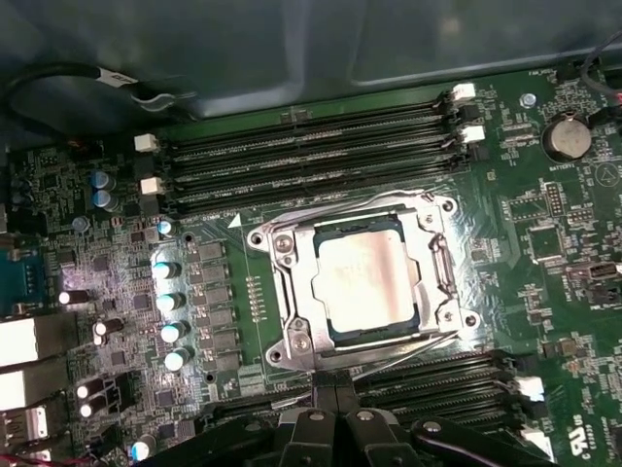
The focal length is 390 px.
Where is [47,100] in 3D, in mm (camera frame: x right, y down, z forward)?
(-98, -51, 143)

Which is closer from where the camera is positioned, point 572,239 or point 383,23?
point 383,23

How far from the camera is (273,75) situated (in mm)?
168

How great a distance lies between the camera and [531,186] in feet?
0.630

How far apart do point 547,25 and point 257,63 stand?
0.124m

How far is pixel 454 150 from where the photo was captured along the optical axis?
186mm

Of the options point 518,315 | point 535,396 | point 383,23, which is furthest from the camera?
point 518,315

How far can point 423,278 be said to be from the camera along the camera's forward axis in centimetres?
18.0

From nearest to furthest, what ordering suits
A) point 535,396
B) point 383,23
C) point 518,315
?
point 383,23
point 535,396
point 518,315

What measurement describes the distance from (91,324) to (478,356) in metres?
0.184

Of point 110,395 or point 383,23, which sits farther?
point 110,395

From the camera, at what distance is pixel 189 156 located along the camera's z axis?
188 mm

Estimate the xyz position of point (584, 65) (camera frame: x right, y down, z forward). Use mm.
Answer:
(131, -82, 182)

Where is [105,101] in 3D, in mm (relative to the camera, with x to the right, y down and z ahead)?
(-85, -57, 159)

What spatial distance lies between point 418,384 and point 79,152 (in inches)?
7.62

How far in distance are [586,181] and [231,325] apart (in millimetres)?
190

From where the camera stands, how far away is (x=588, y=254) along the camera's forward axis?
0.190 meters

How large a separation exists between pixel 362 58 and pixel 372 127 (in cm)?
3.5

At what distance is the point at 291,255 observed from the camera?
7.14 inches

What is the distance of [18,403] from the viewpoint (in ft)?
0.494

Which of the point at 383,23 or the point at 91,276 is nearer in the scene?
the point at 383,23

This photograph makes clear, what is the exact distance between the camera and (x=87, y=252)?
0.184m

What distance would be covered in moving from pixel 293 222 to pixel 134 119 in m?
0.089
